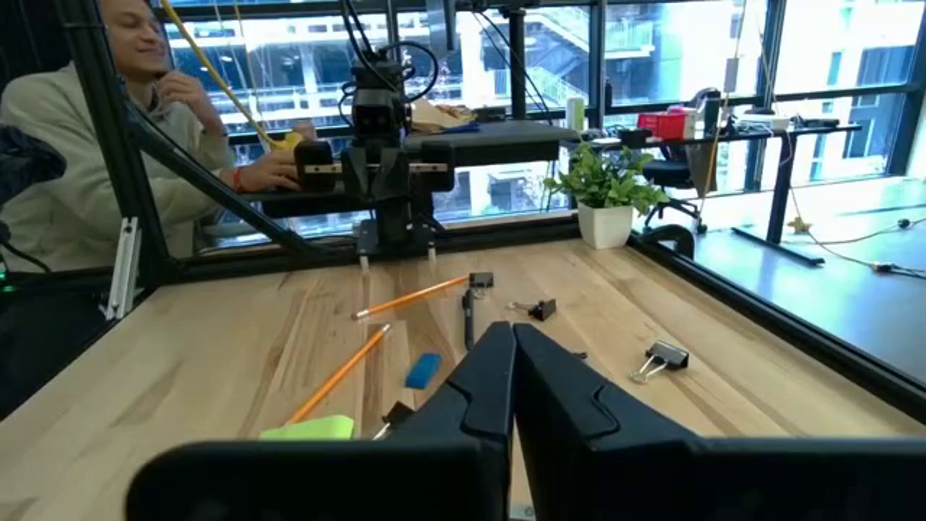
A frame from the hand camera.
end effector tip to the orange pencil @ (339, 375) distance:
374 mm.
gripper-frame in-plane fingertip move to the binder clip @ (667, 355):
Right 170 mm, down 179 mm.
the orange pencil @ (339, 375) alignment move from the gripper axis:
Left 137 mm, down 202 mm.
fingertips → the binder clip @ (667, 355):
376 mm.
